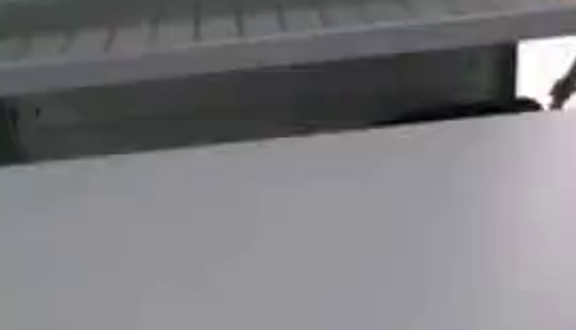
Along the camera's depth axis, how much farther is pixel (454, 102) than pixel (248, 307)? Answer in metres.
1.034 m.
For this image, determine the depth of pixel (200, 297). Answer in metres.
0.292 m.
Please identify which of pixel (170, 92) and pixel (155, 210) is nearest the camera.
Pixel (155, 210).
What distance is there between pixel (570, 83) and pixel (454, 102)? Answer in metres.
0.244 m.
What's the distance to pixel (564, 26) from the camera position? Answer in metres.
0.931 m.
